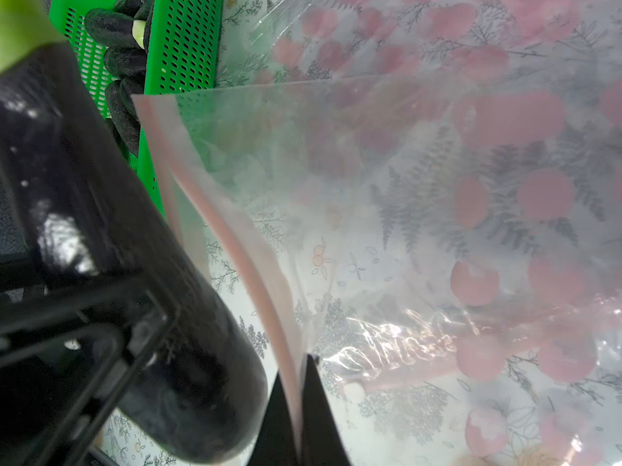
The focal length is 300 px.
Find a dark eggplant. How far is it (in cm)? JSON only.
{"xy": [117, 31], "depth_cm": 37.7}
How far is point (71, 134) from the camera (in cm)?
7.5
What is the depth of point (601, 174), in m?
0.172
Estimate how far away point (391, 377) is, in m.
0.217
